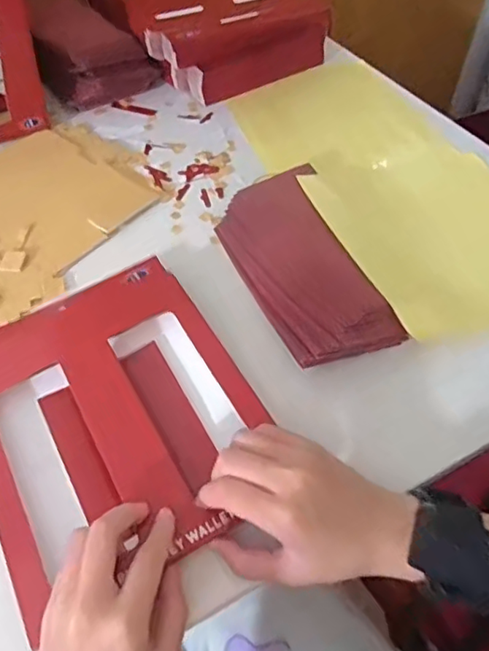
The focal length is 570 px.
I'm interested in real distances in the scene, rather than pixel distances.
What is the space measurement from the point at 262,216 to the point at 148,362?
0.596 ft

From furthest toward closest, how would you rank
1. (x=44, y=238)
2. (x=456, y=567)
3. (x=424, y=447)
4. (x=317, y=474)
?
(x=44, y=238) → (x=424, y=447) → (x=317, y=474) → (x=456, y=567)

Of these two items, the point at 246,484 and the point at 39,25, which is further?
the point at 39,25

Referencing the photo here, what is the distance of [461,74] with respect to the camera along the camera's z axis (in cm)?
143.9

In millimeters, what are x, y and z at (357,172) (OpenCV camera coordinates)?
(118, -162, 597)

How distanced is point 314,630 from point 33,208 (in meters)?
0.440

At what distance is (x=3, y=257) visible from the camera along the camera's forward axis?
1.650ft

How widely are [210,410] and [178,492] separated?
70mm

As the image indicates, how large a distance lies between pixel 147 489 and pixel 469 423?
9.50 inches

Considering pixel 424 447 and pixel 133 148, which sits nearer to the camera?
pixel 424 447

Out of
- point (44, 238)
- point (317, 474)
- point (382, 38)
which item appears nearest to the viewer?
point (317, 474)

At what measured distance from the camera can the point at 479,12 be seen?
1361 millimetres

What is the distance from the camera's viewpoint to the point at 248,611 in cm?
47.8

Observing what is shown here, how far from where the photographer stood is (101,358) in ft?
1.412

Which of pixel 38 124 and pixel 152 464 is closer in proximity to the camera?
pixel 152 464

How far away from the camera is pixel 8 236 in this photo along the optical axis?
0.517 meters

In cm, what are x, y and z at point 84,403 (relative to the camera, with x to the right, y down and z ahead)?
(-11.6, 5.5, 41.0)

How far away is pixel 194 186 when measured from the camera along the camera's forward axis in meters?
0.588

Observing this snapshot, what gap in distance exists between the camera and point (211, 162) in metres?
0.613

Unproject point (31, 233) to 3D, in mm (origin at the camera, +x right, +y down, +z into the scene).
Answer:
(-204, -88, 521)

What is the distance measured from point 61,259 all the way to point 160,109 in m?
0.268

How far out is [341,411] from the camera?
445 millimetres

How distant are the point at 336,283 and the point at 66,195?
281 mm
